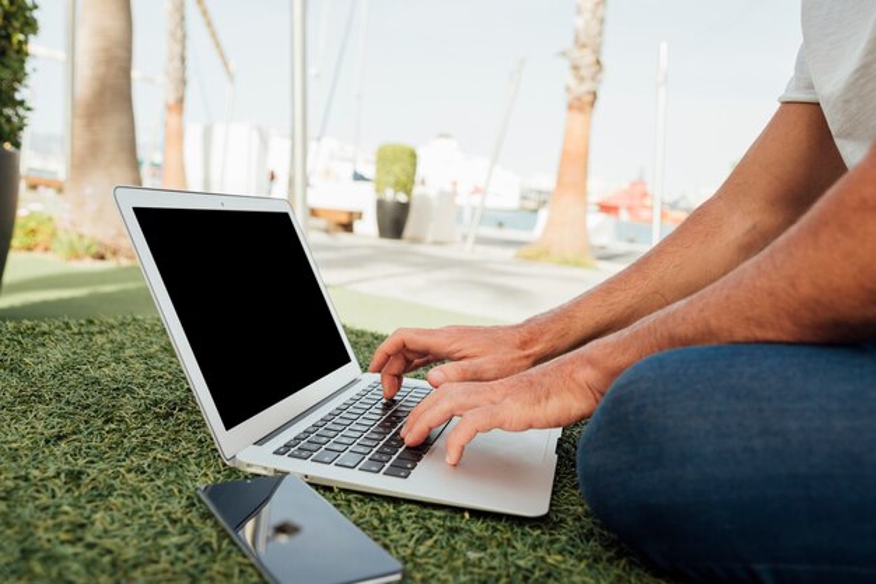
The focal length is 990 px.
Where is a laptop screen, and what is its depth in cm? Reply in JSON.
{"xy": [245, 303], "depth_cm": 82.4}
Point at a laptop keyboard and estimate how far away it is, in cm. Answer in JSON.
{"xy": [364, 434], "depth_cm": 78.2}
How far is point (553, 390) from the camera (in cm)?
69.1
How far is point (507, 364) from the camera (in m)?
0.83
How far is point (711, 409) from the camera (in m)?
0.60
